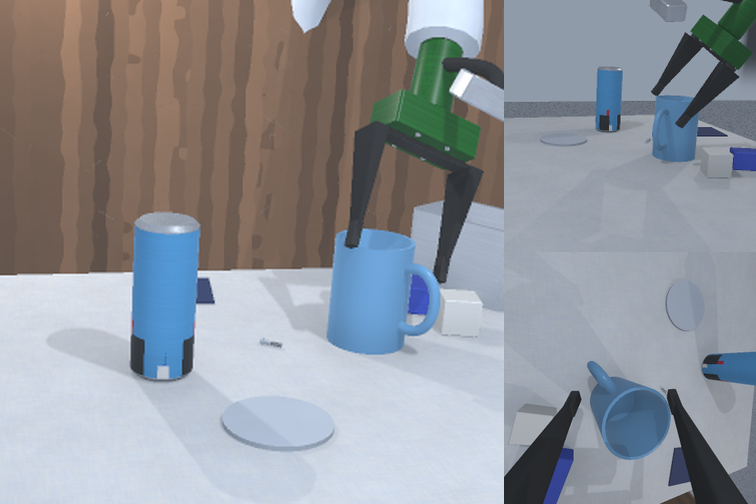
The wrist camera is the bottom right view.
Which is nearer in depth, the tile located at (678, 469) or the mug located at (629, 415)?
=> The mug
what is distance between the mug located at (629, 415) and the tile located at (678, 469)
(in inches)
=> About 6.8 inches
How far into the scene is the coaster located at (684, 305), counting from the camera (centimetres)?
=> About 26.3 centimetres
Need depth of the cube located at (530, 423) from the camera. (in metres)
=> About 0.169 metres
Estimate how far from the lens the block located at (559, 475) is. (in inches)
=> About 7.6 inches
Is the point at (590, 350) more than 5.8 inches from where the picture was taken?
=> Yes
